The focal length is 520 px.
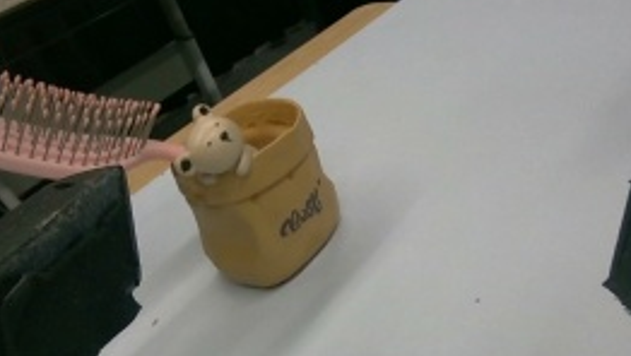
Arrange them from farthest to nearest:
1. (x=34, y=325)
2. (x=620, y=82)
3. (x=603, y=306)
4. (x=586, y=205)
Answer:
1. (x=620, y=82)
2. (x=586, y=205)
3. (x=603, y=306)
4. (x=34, y=325)

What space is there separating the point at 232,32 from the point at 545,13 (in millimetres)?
2144

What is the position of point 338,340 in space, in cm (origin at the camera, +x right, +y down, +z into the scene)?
(1.1, 7.9, 24.8)

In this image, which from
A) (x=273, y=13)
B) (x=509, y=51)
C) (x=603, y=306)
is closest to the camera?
(x=603, y=306)

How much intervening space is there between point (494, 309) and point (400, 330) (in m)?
0.044

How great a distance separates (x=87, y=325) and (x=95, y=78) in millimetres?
1877

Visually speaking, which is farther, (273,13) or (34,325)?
(273,13)

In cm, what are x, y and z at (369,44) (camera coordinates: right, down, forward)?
(5.6, -13.7, 54.6)

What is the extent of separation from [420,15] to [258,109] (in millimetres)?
324

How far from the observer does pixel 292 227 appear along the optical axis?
0.279m

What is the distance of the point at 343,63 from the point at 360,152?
0.573ft

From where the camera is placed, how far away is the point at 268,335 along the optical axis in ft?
0.866

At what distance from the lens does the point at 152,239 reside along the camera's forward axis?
14.66 inches

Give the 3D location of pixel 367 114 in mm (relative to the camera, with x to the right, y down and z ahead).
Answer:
(42, -51, 425)

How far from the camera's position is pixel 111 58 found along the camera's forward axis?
1.814 meters

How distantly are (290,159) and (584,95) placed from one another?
0.715 feet

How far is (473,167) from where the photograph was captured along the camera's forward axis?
325 mm

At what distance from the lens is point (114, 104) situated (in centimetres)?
24.4

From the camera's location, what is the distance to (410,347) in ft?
0.761

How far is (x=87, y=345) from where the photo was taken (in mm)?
79

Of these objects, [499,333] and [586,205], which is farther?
[586,205]

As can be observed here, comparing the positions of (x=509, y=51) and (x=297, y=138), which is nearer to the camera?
(x=297, y=138)

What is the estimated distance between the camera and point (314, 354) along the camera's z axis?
246mm
